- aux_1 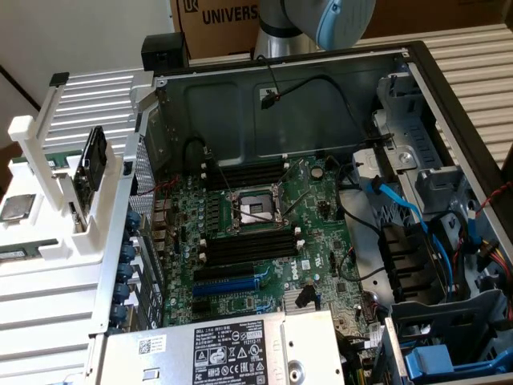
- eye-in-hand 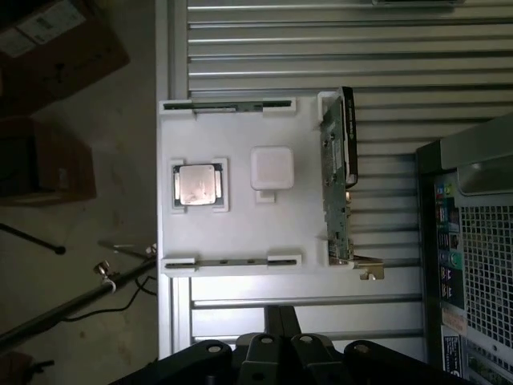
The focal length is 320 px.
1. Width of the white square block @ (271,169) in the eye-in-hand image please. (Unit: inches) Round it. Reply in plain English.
Side to side, the width of the white square block @ (271,169) in the eye-in-hand image is about 1 in.
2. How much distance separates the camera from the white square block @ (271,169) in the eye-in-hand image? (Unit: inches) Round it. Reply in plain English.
The camera depth at the white square block @ (271,169) in the eye-in-hand image is 8 in.
